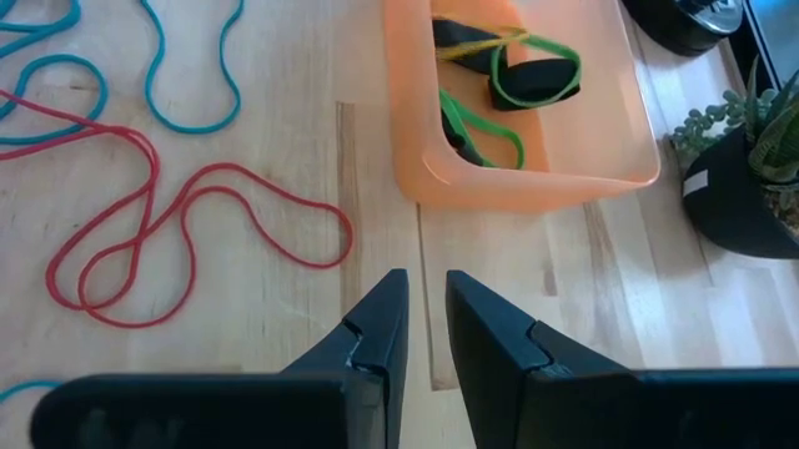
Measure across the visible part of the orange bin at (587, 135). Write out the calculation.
Physical size ≈ 13.7 cm
Edges: (391, 106), (643, 106)
Size in pixels = 643 - 391 = 252 px
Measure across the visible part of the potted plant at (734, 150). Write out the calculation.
Physical size ≈ 11.3 cm
Edges: (734, 92), (734, 251)
Size in pixels = 251 - 92 = 159 px
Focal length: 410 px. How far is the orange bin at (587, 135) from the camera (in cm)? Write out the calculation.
Depth = focal length · physical size / size in pixels = 410 · 13.7 / 252 = 22.3 cm
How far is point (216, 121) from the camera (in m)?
0.199
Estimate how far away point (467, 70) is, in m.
0.264
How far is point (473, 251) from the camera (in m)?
0.230
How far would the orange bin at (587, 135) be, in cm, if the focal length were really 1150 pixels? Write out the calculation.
Depth = focal length · physical size / size in pixels = 1150 · 13.7 / 252 = 62.5 cm
